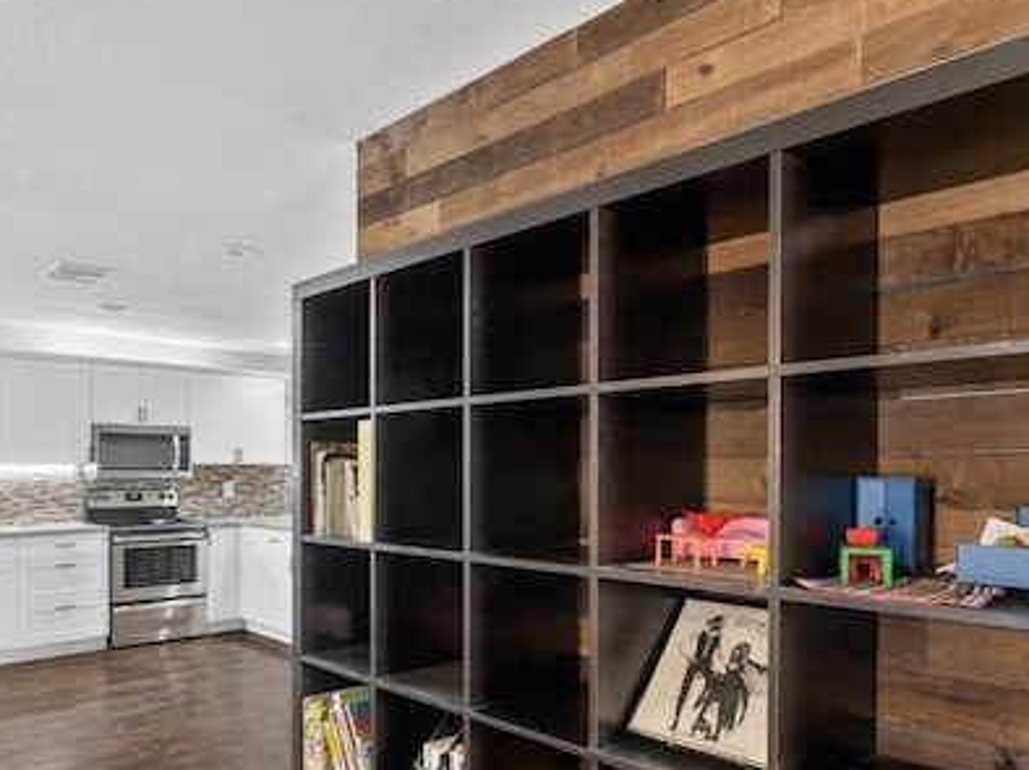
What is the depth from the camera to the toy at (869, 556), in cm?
135.5
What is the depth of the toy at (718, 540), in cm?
162.6
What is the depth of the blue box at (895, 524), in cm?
143.4
